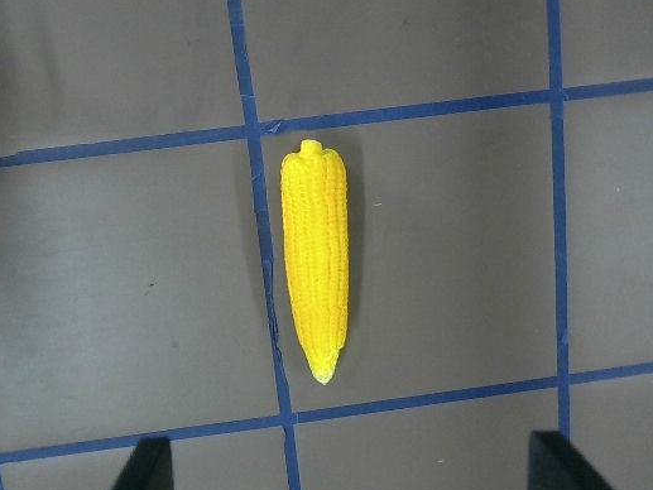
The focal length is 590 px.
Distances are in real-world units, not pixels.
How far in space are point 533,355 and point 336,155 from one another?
0.811 feet

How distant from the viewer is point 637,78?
46.7cm

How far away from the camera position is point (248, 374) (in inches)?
19.01

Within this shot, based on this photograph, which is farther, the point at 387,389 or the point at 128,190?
the point at 387,389

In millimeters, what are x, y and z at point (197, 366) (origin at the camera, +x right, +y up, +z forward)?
(-105, -100, 477)

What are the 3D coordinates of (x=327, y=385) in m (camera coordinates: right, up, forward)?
(0.001, -0.118, 0.493)

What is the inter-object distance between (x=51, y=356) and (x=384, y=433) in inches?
11.16

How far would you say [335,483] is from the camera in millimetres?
513

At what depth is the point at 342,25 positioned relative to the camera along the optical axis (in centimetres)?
43.4

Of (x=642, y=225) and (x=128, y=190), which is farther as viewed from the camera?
(x=642, y=225)

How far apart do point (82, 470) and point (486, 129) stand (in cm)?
43.2

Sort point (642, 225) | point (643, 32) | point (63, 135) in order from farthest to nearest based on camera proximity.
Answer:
point (642, 225)
point (643, 32)
point (63, 135)

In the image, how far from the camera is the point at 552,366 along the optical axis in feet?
1.680

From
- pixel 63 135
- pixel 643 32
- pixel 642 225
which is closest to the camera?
pixel 63 135

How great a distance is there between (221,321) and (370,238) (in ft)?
0.451

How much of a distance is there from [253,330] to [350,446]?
13.5cm

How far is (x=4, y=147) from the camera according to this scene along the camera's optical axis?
424 mm

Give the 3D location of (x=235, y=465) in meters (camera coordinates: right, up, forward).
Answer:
(-0.077, -0.188, 0.499)

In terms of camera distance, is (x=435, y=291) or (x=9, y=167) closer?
(x=9, y=167)

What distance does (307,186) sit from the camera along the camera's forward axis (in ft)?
1.344

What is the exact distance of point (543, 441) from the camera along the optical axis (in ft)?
0.464

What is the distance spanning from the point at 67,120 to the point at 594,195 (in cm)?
41.6

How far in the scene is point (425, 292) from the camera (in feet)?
1.592
